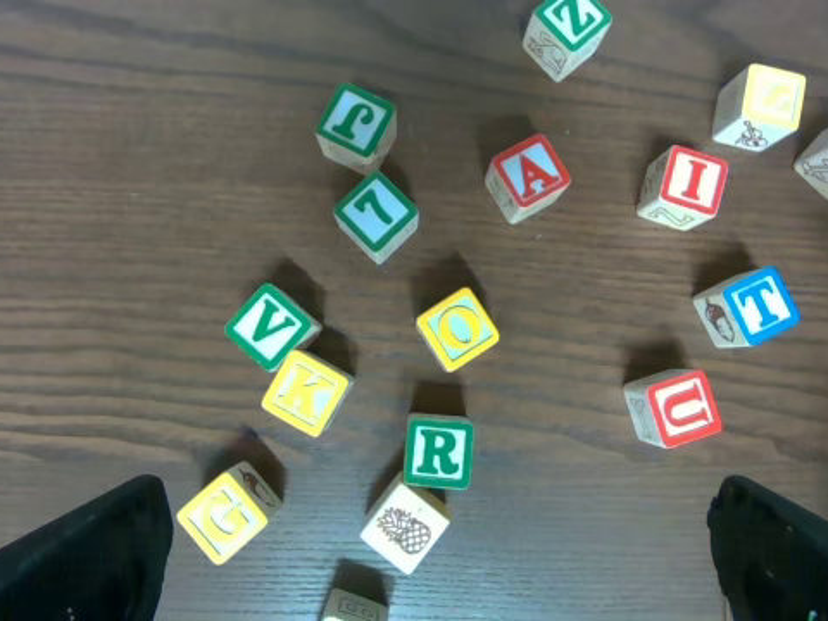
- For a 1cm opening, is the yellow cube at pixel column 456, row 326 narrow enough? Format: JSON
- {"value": false}
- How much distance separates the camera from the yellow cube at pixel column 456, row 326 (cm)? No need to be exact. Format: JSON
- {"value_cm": 26}
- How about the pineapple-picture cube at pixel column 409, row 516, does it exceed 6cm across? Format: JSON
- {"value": false}
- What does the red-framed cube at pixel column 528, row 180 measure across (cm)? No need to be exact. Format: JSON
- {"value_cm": 4}
